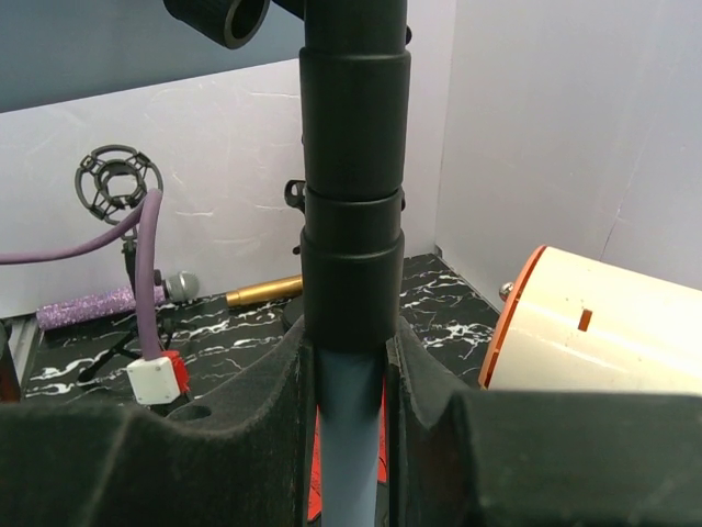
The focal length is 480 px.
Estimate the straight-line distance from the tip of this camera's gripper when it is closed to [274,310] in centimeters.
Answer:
67.5

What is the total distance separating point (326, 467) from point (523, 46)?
72.1 cm

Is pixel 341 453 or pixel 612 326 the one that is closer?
pixel 341 453

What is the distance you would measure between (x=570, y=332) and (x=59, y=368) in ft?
2.199

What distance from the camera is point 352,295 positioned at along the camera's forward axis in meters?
0.112

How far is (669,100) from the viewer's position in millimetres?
504

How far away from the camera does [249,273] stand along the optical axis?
0.892m

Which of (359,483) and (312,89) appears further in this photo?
(359,483)

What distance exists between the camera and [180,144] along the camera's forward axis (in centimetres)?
74.1

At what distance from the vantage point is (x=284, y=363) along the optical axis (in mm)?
102

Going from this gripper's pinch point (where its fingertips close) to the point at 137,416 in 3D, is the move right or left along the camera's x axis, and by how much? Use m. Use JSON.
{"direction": "left", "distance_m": 0.019}

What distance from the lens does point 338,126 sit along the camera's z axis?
0.095 metres

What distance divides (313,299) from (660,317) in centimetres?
37.7

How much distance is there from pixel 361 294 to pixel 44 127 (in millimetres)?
722

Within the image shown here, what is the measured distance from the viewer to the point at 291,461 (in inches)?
3.89

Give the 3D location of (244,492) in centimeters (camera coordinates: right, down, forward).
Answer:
(-1.5, 3.1, 6.6)

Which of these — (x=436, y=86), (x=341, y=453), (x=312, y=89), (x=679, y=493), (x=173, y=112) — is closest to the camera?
(x=679, y=493)

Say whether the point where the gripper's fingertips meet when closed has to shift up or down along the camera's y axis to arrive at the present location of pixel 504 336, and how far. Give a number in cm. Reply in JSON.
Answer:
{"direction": "down", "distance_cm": 4.4}

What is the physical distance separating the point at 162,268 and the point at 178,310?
0.253ft

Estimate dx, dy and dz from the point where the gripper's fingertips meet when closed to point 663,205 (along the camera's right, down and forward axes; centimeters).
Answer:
(36.2, -8.6, 38.0)

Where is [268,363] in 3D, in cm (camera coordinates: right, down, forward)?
(-1.8, 2.2, 10.3)

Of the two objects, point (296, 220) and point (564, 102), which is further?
point (296, 220)

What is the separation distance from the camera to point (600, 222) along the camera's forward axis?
61.4cm

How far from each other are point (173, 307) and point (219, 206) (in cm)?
18.7

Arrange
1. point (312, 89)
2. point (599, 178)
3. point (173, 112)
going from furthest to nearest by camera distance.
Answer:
point (173, 112) > point (599, 178) > point (312, 89)

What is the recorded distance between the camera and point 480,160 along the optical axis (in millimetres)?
829

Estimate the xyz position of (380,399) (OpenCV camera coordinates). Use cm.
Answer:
(0.8, 3.8, 13.4)
